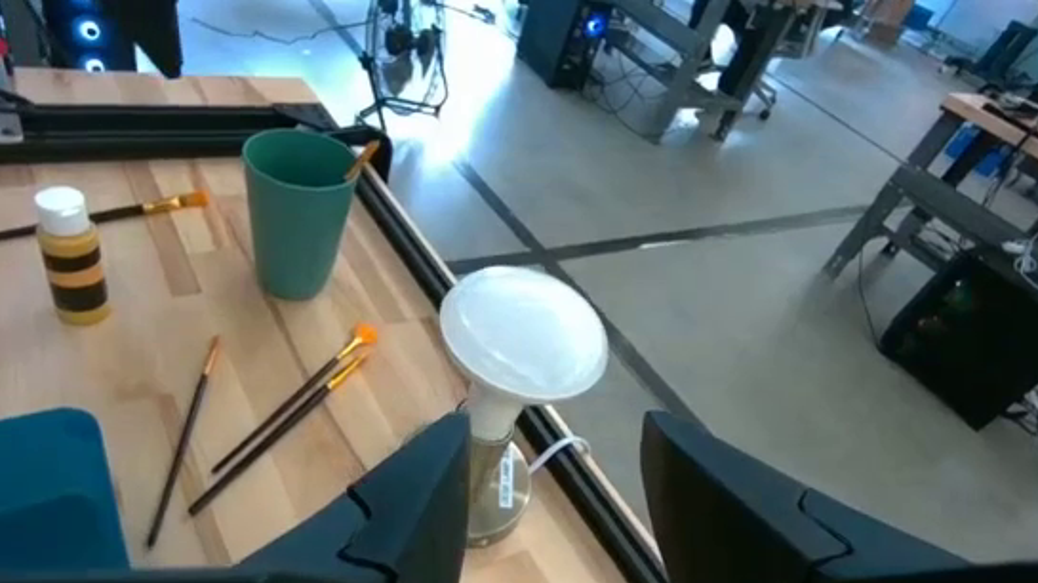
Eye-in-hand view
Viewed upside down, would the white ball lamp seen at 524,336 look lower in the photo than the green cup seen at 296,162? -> No.
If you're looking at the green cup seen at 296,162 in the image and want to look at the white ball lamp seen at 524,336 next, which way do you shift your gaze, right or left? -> Right.
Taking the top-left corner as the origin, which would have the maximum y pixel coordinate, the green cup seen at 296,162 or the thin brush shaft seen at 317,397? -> The thin brush shaft.
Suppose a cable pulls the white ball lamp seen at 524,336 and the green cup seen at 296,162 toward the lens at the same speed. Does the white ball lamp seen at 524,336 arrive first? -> Yes.
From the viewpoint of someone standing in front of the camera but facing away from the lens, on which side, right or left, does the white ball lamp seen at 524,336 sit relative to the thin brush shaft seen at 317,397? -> Right.
